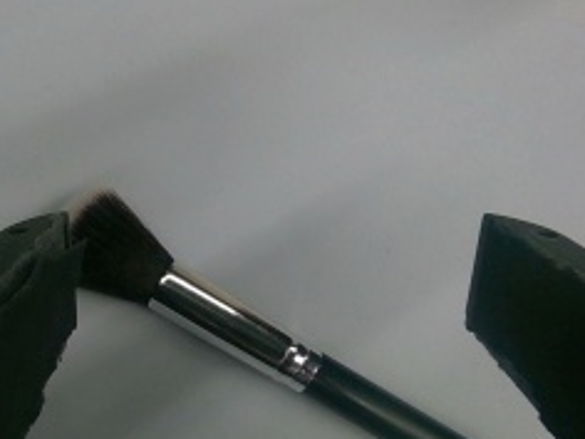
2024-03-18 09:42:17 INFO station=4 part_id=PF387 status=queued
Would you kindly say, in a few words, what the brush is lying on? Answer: A plain pale surface
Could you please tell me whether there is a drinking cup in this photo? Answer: No, there is no drinking cup in view.
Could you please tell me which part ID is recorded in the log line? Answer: PF387
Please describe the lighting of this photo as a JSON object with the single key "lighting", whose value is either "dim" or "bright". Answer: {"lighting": "dim"}
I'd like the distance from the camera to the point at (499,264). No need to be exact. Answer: That's 9 cm.
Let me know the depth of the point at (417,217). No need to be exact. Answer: Looks like 18 cm.
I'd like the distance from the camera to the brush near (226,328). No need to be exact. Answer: It's 14 cm away.
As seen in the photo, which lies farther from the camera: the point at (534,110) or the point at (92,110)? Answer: Probably the point at (534,110).
